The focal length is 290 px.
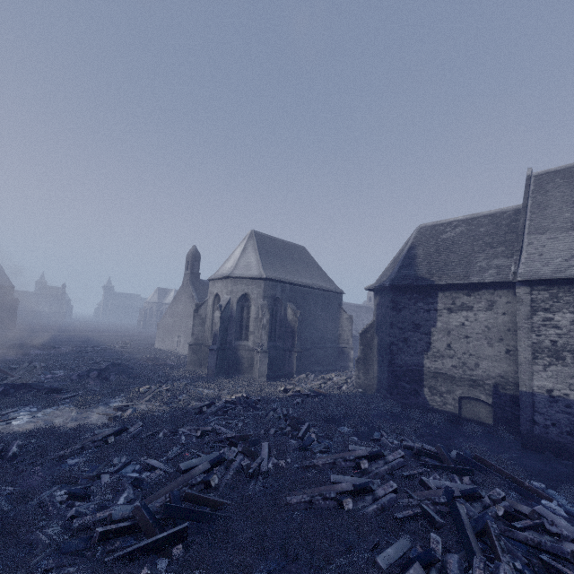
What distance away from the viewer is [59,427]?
32.5ft

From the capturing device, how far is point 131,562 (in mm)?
4602

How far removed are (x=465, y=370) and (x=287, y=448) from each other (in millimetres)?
10064

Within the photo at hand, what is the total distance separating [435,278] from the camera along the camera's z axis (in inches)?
605

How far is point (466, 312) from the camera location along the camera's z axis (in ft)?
47.2

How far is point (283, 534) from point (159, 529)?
7.92 feet

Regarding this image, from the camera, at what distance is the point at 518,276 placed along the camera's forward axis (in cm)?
1233

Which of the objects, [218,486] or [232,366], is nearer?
[218,486]

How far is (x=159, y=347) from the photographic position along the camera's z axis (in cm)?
3750

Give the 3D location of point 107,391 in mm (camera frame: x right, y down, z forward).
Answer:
(-9384, 5452, 14977)

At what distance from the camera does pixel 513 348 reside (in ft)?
42.5

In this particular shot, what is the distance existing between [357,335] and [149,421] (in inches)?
1593

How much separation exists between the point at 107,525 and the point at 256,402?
29.3 feet

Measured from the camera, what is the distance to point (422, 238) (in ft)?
61.8

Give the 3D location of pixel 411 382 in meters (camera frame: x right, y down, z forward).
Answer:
(6.89, 5.30, 15.92)

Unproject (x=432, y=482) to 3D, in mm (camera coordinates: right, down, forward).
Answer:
(3856, 5185, 7594)

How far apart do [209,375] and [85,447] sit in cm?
1124

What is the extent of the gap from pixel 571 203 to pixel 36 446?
896 inches

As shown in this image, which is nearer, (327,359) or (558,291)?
(558,291)

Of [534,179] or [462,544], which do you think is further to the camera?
[534,179]

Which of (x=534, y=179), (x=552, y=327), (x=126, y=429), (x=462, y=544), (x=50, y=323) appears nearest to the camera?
(x=462, y=544)

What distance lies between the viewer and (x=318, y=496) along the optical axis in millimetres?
6680

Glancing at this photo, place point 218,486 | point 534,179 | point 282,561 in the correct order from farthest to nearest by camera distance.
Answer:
1. point 534,179
2. point 218,486
3. point 282,561
